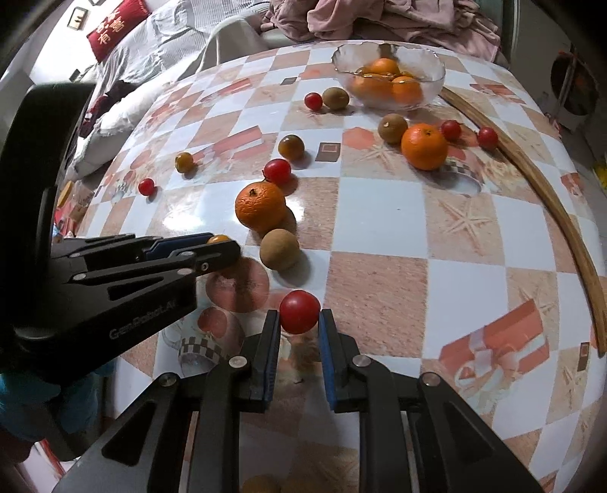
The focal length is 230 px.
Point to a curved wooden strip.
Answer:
(561,212)

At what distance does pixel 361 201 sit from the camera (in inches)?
6.48

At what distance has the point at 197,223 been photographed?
19.8 centimetres

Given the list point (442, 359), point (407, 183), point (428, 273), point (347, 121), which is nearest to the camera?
point (442, 359)

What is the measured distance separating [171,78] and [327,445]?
1.403 m

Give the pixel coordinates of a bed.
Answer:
(163,41)

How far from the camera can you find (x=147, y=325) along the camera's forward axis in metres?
0.071

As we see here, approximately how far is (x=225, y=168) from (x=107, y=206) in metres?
0.241

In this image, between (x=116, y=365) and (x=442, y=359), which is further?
(x=116, y=365)

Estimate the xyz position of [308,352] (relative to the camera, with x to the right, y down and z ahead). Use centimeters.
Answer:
(0.7, 5.8, 13.6)

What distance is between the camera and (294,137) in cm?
18.0

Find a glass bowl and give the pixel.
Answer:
[428,61]

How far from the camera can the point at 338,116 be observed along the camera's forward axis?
0.206 m

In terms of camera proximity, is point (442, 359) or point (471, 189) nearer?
point (442, 359)

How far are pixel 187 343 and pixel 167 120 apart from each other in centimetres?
38.9

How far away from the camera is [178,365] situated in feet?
0.505

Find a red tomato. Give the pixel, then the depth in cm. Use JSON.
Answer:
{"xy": [299, 310], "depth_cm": 11.5}

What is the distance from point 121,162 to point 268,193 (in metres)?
0.380

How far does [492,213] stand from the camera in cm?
13.3

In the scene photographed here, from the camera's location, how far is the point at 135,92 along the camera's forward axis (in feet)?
2.940

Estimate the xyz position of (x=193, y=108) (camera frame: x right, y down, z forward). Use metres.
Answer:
(-0.176, -0.255, 0.305)
